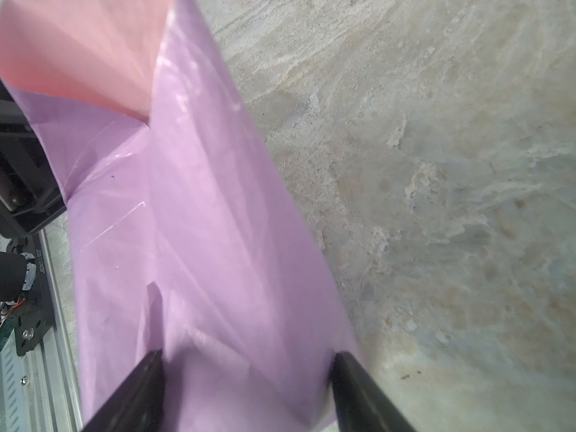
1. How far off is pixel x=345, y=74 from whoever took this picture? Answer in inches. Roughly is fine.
10 in.
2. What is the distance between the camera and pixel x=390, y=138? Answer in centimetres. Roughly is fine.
22 cm.
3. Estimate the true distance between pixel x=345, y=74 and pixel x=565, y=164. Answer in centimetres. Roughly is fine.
15 cm.
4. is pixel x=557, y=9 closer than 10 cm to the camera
No.
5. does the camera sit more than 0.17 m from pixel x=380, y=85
Yes.
